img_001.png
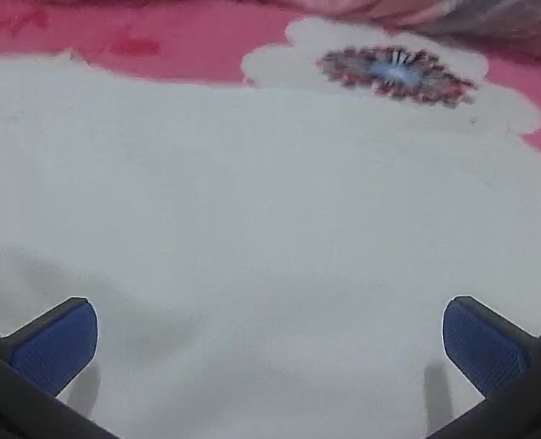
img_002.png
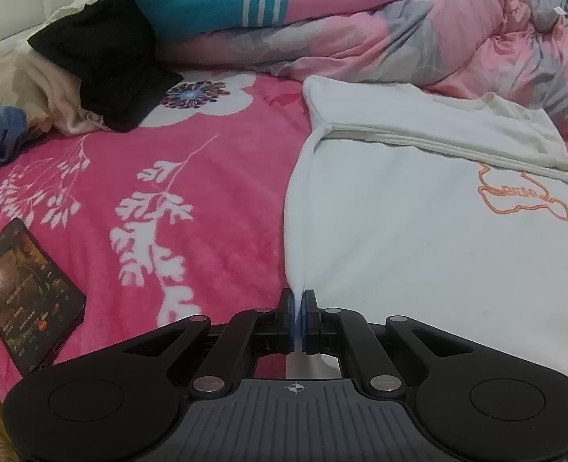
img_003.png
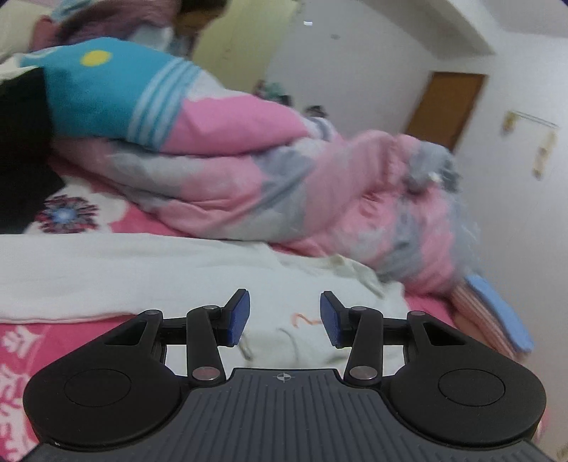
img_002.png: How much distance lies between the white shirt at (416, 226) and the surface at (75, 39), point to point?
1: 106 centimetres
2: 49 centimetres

2

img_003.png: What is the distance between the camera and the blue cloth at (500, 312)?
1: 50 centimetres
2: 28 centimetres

1

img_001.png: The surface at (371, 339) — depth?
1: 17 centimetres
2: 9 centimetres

1

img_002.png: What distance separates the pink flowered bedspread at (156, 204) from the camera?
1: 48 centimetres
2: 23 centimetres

2

